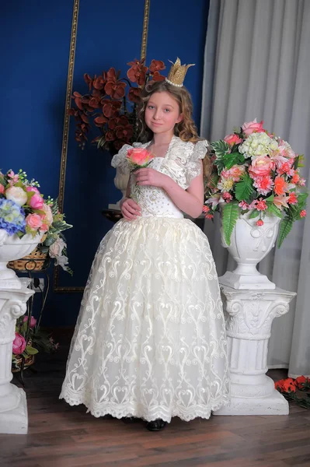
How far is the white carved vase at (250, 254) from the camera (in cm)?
310.9
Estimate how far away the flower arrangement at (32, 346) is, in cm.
347.5
